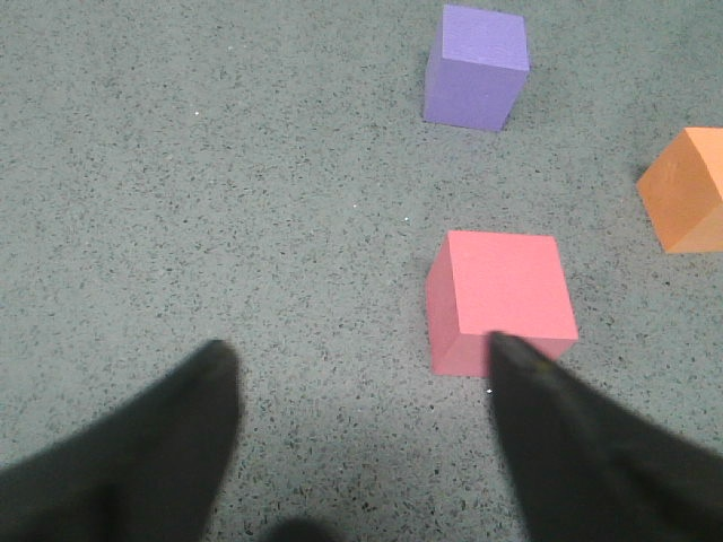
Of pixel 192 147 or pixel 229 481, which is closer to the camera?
pixel 229 481

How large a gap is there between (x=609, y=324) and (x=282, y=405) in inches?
8.15

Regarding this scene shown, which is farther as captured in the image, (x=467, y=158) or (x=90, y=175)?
(x=467, y=158)

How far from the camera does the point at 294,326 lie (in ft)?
1.056

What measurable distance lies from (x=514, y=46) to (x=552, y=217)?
12.3 centimetres

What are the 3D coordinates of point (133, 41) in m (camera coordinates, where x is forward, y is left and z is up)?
(0.433, 0.177, 0.159)

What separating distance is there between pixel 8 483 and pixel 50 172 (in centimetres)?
34.3

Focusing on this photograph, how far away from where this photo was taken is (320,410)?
298 mm

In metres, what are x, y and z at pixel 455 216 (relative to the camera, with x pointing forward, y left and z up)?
(0.380, -0.064, 0.020)

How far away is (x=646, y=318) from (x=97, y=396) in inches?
12.83

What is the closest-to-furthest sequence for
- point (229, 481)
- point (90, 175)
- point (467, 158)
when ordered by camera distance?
point (229, 481)
point (90, 175)
point (467, 158)

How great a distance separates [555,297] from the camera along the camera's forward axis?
0.283 meters

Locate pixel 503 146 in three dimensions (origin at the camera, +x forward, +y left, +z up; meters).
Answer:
(0.421, -0.107, 0.076)

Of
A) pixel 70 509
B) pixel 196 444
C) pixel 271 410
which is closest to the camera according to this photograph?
pixel 70 509

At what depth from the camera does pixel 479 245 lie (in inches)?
11.59

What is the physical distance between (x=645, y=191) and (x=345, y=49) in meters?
0.258

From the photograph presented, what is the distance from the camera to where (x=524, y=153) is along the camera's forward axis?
1.380ft

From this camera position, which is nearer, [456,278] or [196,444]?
[196,444]

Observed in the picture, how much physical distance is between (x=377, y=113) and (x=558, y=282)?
7.99 inches

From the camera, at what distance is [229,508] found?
10.57 inches

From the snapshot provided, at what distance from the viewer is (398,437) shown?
29.6 cm

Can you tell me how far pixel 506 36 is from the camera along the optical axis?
1.300 ft

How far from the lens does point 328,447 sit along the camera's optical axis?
28.9 cm
